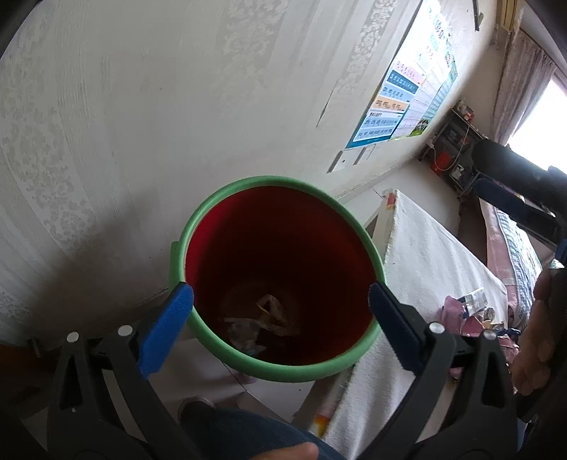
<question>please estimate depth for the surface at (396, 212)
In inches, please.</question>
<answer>15.1 inches</answer>
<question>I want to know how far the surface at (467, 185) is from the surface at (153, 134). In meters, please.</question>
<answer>2.679 meters</answer>
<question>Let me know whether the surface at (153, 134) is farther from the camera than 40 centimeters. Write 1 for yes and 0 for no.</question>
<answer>0</answer>
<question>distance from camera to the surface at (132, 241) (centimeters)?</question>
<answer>31.0 centimeters</answer>
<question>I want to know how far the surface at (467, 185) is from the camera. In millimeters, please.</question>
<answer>1729 millimeters</answer>
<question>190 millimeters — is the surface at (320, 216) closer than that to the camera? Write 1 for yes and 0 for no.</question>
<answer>0</answer>
